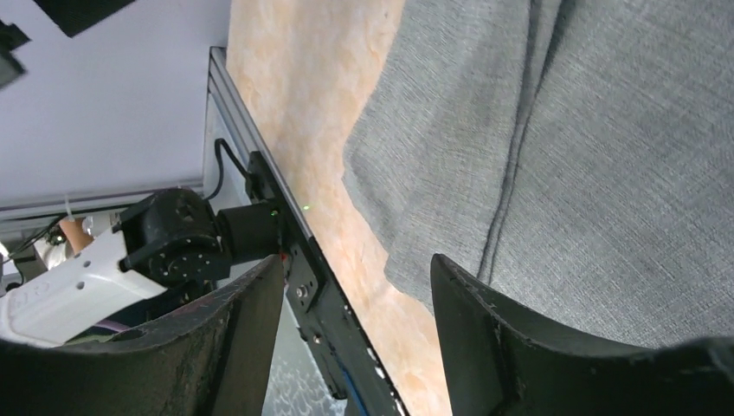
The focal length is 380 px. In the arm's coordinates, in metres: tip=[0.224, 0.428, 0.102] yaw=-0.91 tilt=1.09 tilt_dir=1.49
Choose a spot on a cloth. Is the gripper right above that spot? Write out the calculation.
Cloth: at (538, 153)
Going straight down, the gripper lands at: (485, 230)
Offset right in the image ≈ 0.023 m
Offset up in the image ≈ 0.042 m
Image right, in the arm's axes = (cos(yaw), sin(yaw)) = (cos(-0.91), sin(-0.91)) = (0.614, -0.790)
Image up, in the arm's axes = (-sin(yaw), cos(yaw)) = (0.790, 0.614)
Move = offset right × image right + offset up × image up = 0.023 × (0.614, -0.790) + 0.042 × (0.790, 0.614) = (0.047, 0.008) m
Target = tip + move = (0.224, 0.428) + (0.047, 0.008) = (0.271, 0.436) m
Distance to move = √(0.047² + 0.008²) = 0.048 m
Lined up (within 0.02 m)? 0.048 ≥ 0.02, so no
